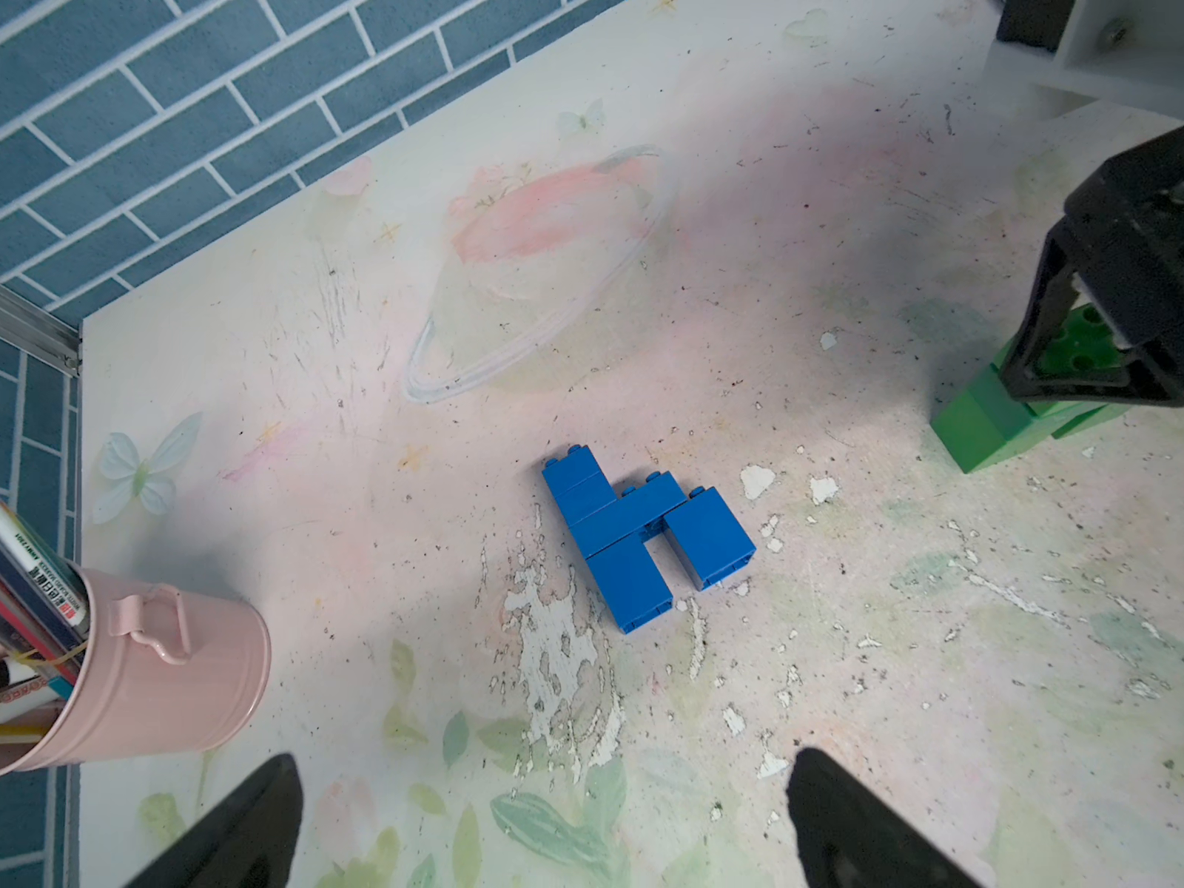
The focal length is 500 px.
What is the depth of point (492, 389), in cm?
36.1
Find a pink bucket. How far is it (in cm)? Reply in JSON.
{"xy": [169, 692], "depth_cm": 26.6}
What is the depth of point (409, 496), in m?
0.348
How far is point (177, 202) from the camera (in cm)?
48.6
